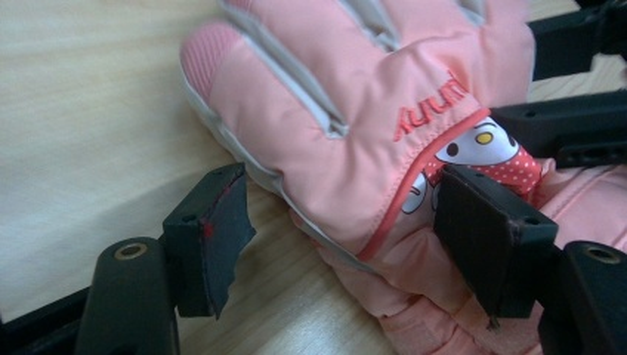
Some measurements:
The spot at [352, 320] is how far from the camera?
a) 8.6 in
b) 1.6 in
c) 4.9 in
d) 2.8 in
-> c
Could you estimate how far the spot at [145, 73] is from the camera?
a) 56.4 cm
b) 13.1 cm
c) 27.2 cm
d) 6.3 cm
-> b
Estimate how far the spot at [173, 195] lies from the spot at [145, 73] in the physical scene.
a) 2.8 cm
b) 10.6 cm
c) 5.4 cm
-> c
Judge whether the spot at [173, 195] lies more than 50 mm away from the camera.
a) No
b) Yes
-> b
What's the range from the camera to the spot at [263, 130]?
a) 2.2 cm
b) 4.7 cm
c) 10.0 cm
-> c
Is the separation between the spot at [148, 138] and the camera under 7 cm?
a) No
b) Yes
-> a
